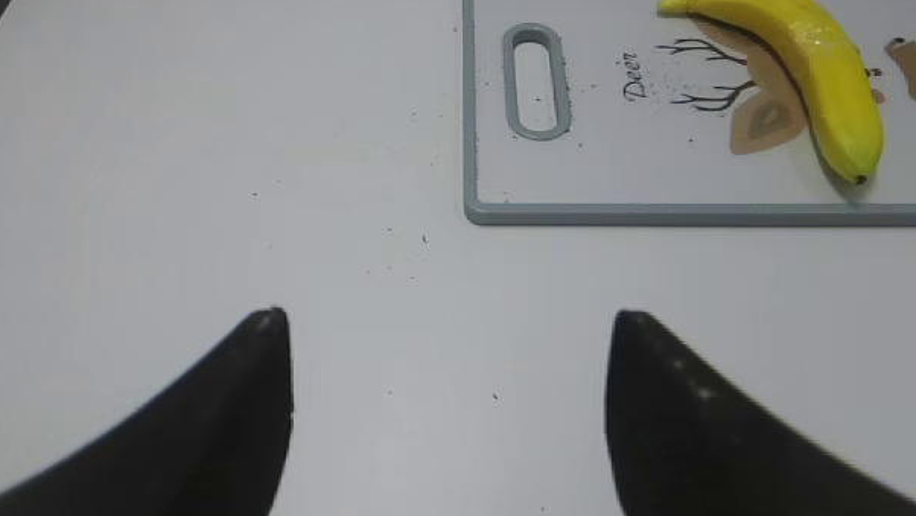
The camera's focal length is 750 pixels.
**Question:** Give the depth of the banana at [820, 57] relative to the camera.
**Answer:** 45.2 cm

**Question:** need to line the fingers up with the banana at [820, 57], which way, left or right?
**Answer:** Right

